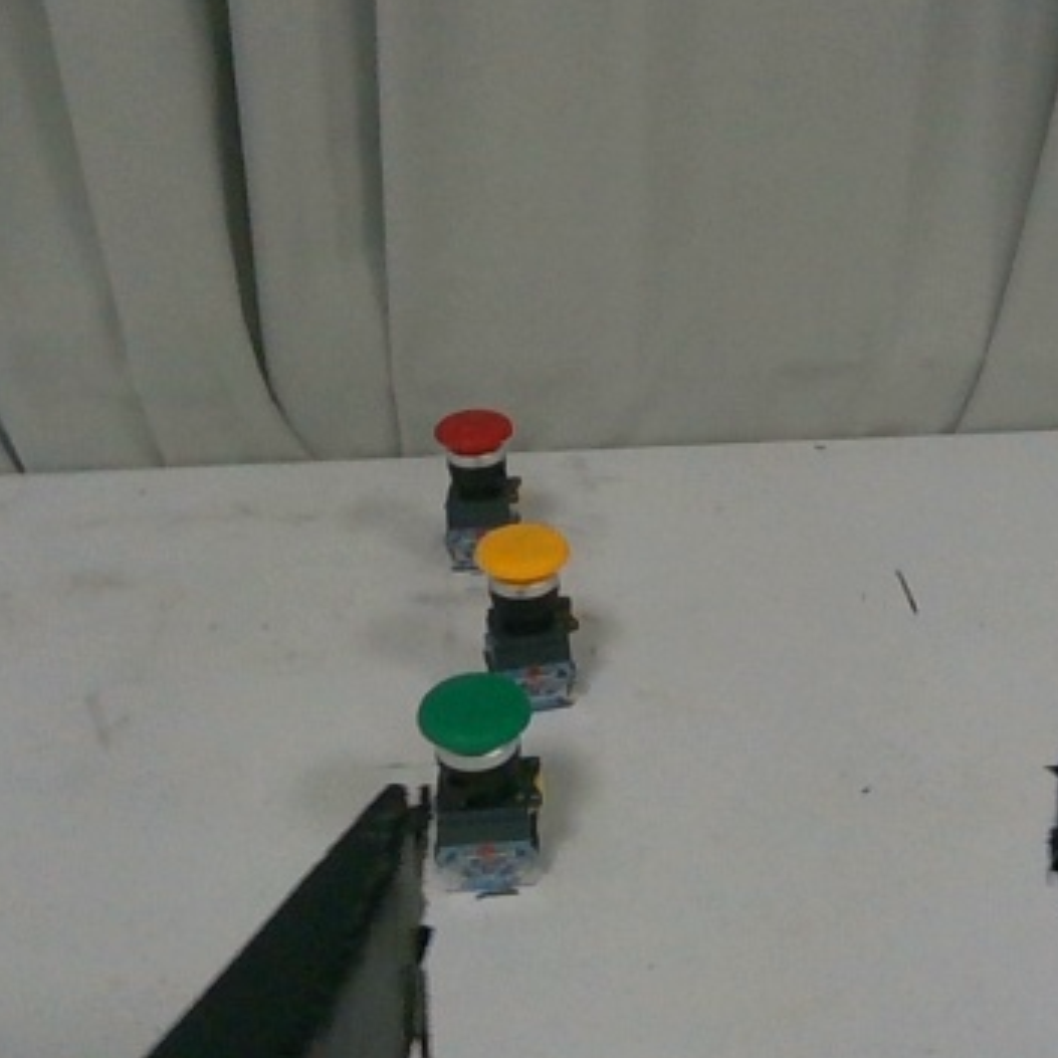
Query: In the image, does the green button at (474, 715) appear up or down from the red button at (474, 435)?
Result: Down
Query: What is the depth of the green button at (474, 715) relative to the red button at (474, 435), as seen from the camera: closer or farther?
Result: Closer
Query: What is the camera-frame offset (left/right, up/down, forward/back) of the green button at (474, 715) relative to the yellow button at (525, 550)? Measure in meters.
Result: Left: 0.012m, down: 0.053m, back: 0.092m
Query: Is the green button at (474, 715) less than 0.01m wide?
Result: No
